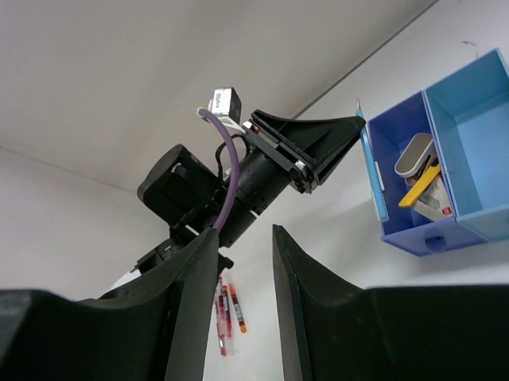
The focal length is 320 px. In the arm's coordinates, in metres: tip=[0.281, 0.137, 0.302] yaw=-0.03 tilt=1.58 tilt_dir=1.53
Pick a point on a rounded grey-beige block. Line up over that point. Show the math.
Rounded grey-beige block: at (413, 155)
Going straight down, the gripper lands at: (499, 334)
Gap right in the picture ≈ 0.014 m (measured in the arm's xy plane; from this camera angle, the point appears left of the landing spot)
Gap up in the picture ≈ 0.190 m
Picture right, in the arm's axes = (cos(yaw), sin(yaw)) = (cos(-0.03), sin(-0.03)) = (1.000, -0.030)
Picture up, in the arm's axes = (-sin(yaw), cos(yaw)) = (0.030, 1.000)
Move = gap right * picture right + gap up * picture up = 0.014 * (1.000, -0.030) + 0.190 * (0.030, 1.000) = (0.020, 0.190) m
Goal = tip + move = (0.281, 0.137) + (0.020, 0.190) = (0.301, 0.327) m
Length of the move = sqrt(0.020^2 + 0.190^2) = 0.191 m
Already lined up (within 0.02 m)? 0.191 >= 0.02, so no
